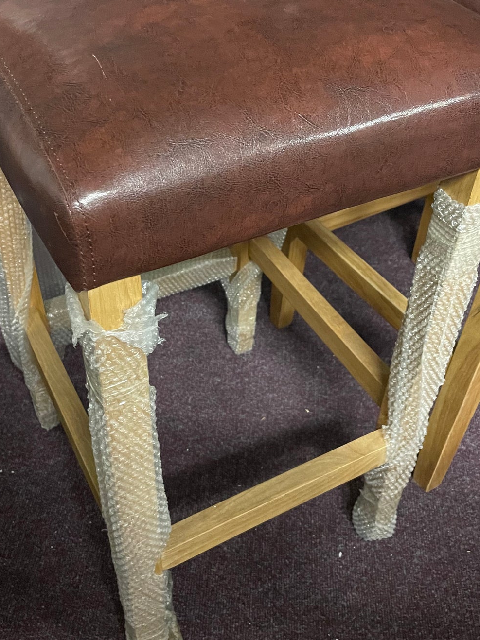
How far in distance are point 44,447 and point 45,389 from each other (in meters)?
0.08

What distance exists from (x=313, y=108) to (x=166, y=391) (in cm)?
65

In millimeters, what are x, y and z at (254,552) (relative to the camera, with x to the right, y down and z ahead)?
(17, 287, 865)

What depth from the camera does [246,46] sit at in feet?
1.58

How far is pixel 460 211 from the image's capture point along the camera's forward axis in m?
0.60

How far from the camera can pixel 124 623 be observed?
79 cm

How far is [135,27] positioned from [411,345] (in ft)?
1.33

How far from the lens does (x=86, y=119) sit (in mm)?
424

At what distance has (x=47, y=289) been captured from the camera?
1.03m

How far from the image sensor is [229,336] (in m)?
1.10

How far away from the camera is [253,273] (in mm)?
1008

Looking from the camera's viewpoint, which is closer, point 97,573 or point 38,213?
point 38,213

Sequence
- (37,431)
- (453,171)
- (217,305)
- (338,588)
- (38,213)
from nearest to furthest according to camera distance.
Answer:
(38,213) < (453,171) < (338,588) < (37,431) < (217,305)

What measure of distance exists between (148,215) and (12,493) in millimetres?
621

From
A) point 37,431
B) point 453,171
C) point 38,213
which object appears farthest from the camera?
point 37,431

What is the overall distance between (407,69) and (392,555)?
23.8 inches

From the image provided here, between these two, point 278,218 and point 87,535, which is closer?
point 278,218

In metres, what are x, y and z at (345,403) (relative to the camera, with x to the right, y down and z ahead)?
(0.16, 0.12, 1.03)

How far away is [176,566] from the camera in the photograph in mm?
837

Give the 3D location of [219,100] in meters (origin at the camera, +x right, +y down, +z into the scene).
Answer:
(-0.01, -0.14, 0.45)

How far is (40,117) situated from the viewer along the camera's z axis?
43 centimetres

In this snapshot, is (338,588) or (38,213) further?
(338,588)

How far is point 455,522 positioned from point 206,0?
0.70 m
